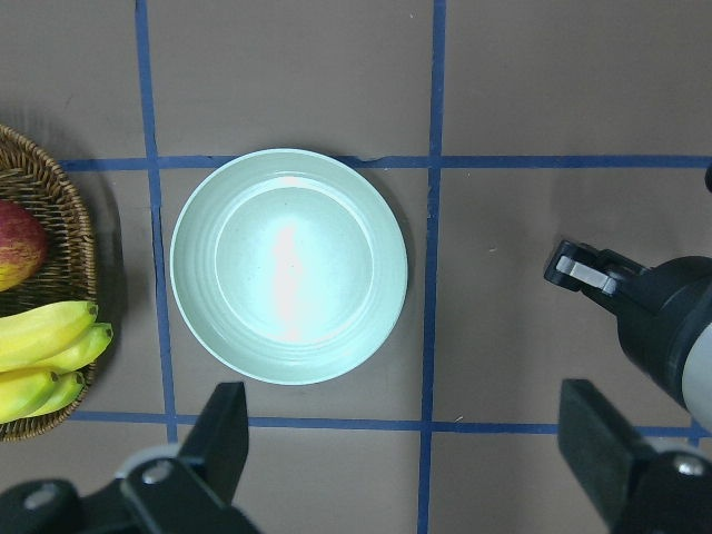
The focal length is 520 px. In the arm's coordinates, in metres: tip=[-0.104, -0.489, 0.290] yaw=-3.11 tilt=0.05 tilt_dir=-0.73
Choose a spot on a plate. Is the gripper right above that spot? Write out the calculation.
Plate: pixel (290, 261)
Going straight down, the gripper lands at: (398, 255)
Gap right in the picture ≈ -0.091 m
Gap up in the picture ≈ -0.006 m
Picture right, in the arm's axes = (cos(yaw), sin(yaw)) = (cos(-3.11), sin(-3.11)) = (-1.000, -0.032)
Picture up, in the arm's axes = (-sin(yaw), cos(yaw)) = (0.032, -1.000)
Move = gap right · picture right + gap up · picture up = -0.091 · (-1.000, -0.032) + (-0.006) · (0.032, -1.000) = (0.091, 0.009) m
Goal = tip + move = (-0.104, -0.489) + (0.091, 0.009) = (-0.013, -0.480) m
Distance to move = √(0.091² + 0.009²) = 0.091 m
Lined up (within 0.02 m)? 0.091 ≥ 0.02, so no
